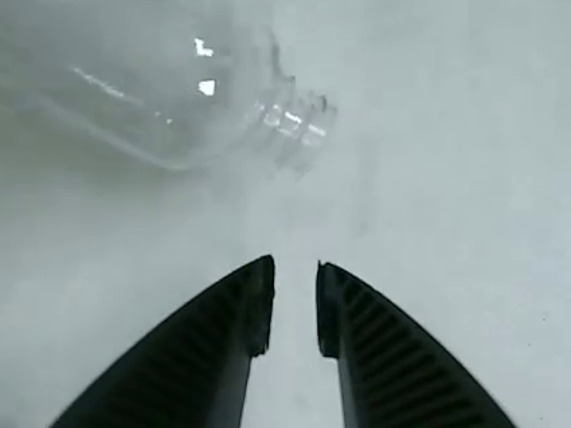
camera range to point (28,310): 17 centimeters
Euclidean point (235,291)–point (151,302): 6 centimeters
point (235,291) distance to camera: 12 centimeters
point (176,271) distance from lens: 17 centimeters
